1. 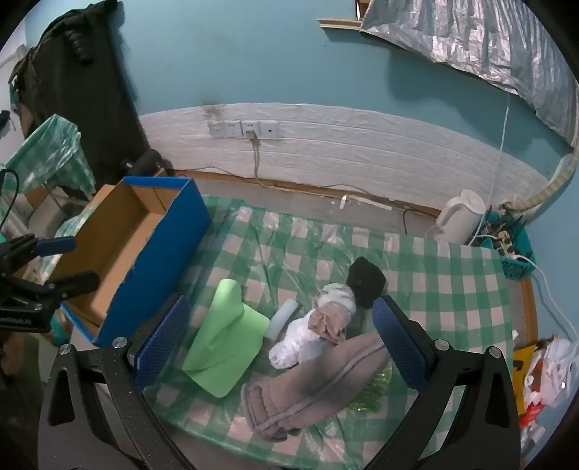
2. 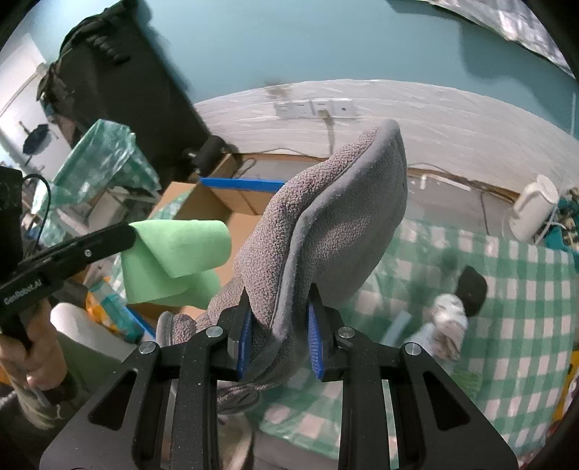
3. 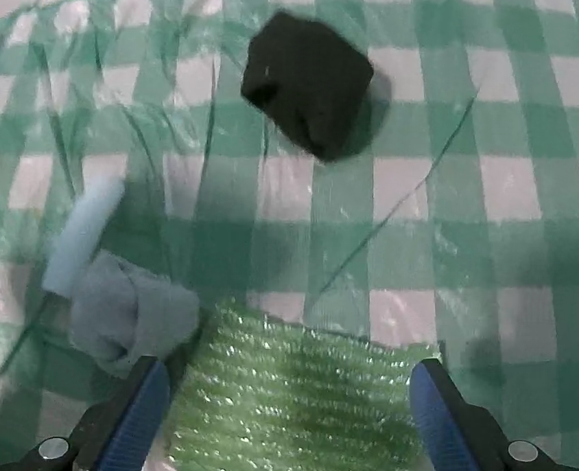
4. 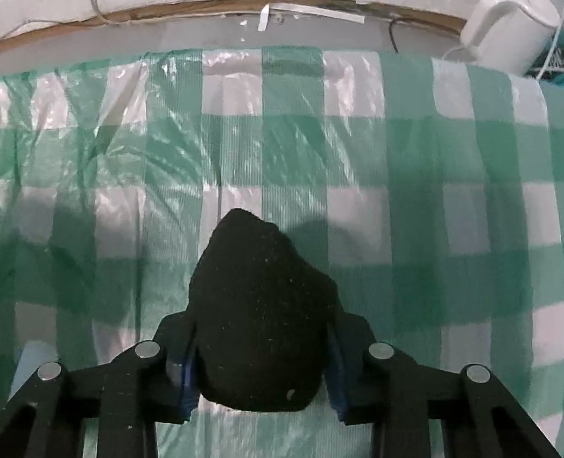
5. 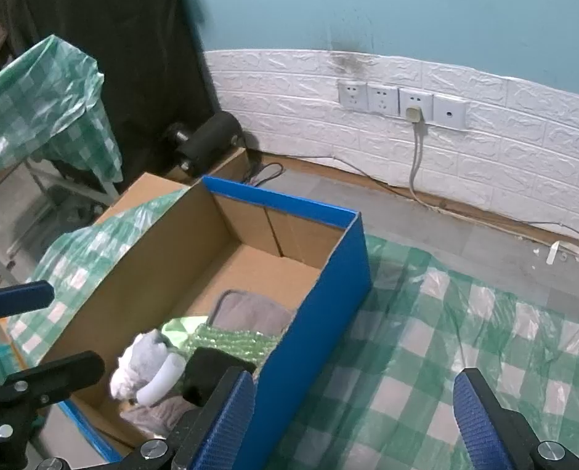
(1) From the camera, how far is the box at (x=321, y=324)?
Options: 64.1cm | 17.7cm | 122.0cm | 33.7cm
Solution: 33.7cm
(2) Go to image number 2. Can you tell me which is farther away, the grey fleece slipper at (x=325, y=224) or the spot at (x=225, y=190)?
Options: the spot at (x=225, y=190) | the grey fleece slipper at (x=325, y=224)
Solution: the spot at (x=225, y=190)
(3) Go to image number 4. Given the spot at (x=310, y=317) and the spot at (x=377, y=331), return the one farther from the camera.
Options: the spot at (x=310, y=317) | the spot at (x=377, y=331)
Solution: the spot at (x=377, y=331)
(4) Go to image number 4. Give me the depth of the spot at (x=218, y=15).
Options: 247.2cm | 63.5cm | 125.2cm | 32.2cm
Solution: 63.5cm
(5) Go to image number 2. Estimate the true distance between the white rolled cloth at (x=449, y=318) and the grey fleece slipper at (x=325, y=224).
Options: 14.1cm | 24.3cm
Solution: 24.3cm
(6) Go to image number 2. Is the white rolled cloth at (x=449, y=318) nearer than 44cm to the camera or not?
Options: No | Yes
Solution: Yes
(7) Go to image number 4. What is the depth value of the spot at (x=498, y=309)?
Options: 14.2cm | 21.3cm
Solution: 14.2cm
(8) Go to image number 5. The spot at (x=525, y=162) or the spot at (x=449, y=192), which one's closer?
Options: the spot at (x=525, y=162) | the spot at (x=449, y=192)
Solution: the spot at (x=525, y=162)
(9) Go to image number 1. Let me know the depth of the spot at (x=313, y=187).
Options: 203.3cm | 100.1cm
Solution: 100.1cm
